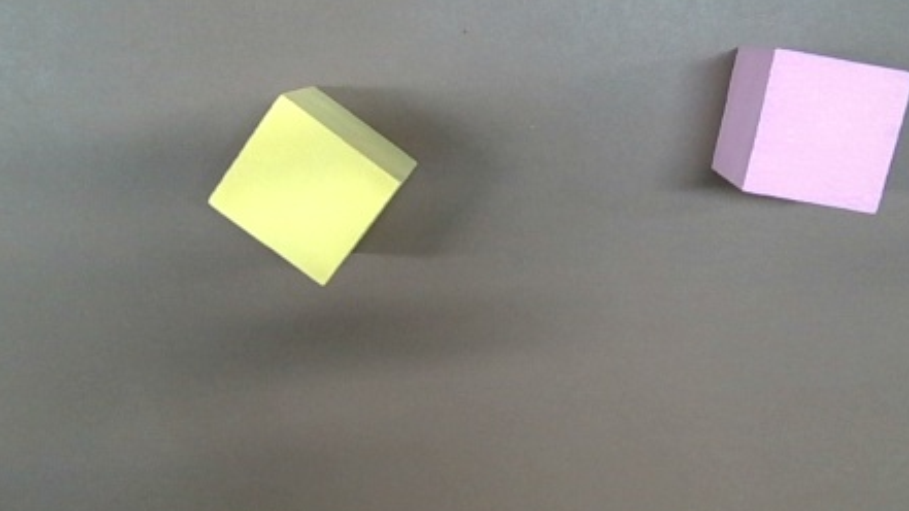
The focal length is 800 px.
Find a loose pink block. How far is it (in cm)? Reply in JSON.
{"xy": [817, 130], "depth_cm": 32.9}
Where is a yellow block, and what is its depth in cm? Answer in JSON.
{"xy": [312, 186], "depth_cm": 34.4}
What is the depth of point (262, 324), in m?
0.425
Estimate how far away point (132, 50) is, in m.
0.392
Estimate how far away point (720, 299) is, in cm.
41.2
